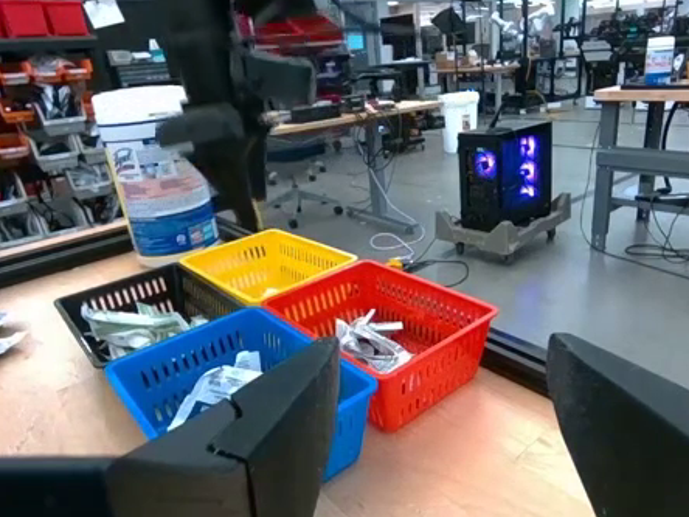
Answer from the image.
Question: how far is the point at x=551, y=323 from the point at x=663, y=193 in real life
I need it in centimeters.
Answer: 134.4 centimeters

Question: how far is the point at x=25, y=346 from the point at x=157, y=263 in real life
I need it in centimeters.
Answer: 18.5 centimeters

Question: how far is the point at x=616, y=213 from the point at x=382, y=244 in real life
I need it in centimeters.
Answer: 156.3 centimeters

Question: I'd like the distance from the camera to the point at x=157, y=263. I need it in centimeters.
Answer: 66.7 centimeters

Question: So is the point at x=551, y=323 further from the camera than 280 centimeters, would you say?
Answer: no

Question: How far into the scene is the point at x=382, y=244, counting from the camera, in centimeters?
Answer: 326.8 centimeters

